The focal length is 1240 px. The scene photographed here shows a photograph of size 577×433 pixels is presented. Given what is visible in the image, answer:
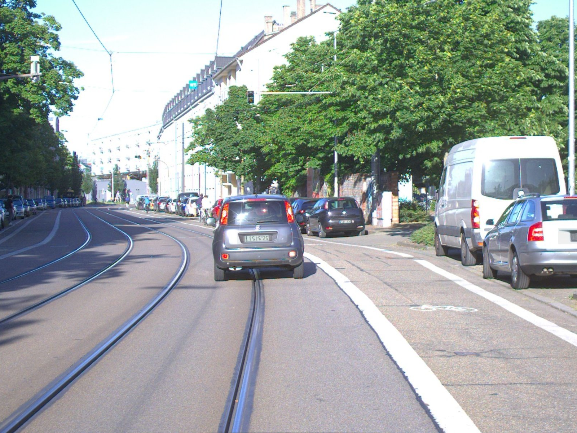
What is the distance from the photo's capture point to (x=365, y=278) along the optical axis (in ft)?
70.1

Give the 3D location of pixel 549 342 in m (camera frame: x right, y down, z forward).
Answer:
(2.70, 1.29, 12.75)

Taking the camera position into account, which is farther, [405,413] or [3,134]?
[3,134]

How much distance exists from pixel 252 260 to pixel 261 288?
93 cm

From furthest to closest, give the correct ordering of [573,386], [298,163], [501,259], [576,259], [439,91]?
[298,163] → [439,91] → [501,259] → [576,259] → [573,386]

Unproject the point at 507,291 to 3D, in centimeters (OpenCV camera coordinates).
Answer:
(340, 115, 1914)

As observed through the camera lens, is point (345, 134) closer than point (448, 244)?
No

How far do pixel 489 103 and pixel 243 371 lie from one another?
2263 cm

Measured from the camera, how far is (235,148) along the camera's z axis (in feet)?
238

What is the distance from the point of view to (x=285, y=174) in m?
75.6

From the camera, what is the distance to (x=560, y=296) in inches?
714

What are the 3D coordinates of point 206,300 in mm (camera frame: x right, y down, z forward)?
(-1187, 1211, 17909)

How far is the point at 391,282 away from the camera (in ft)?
67.2

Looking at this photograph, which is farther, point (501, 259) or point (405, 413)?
point (501, 259)

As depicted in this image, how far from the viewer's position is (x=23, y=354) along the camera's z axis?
12.0 meters

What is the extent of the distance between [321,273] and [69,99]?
3343 centimetres

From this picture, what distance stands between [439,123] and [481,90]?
1.38 m

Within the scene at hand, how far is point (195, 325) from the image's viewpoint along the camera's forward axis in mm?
14560

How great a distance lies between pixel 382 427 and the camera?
8.06 m

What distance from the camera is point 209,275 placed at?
76.9ft

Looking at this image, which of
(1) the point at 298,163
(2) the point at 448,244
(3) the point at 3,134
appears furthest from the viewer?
(1) the point at 298,163

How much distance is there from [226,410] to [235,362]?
250 centimetres

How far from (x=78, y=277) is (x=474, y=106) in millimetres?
13080
